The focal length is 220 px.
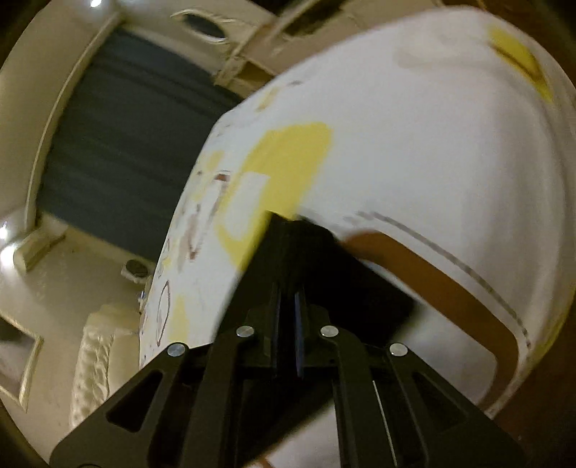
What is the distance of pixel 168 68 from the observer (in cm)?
201.1

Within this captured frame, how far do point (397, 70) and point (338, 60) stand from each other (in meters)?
0.149

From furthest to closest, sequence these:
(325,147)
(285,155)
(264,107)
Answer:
(264,107)
(285,155)
(325,147)

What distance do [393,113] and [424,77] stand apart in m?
0.048

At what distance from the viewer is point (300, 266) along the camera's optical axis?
0.143 m

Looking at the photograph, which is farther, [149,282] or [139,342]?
[149,282]

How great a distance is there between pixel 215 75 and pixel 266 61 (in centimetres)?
116.8

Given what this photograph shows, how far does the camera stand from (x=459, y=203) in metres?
0.089

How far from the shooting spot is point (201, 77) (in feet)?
7.381

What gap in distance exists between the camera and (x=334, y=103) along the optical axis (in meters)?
0.215

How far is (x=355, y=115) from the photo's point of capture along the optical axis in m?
0.179

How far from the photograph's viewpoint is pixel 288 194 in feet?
0.736

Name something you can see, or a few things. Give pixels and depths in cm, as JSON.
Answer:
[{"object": "sheet", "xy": [432, 162], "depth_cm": 10.8}]

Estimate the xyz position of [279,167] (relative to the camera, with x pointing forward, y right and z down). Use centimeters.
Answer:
(26.4, -1.1, -7.9)

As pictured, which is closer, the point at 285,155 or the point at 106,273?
the point at 285,155

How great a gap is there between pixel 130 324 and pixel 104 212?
1706 millimetres

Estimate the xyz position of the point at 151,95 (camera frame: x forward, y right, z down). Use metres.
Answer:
(2.056, -1.776, -1.780)

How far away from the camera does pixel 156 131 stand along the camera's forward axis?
88.61 inches
